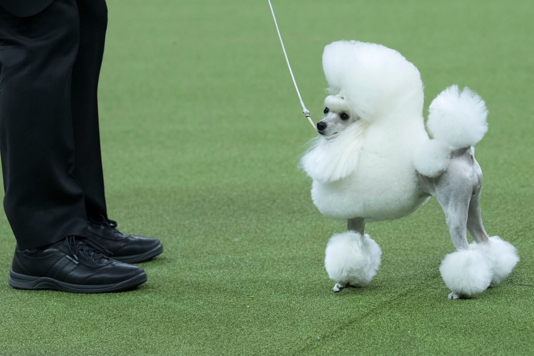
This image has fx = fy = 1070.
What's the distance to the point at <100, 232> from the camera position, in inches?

102 inches

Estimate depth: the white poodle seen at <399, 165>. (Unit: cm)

213 centimeters

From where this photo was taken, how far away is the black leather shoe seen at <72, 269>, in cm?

236 centimeters

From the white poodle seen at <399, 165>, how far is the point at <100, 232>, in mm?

832 millimeters

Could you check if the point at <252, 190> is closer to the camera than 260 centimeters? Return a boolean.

false

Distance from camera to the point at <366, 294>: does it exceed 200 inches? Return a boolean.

false

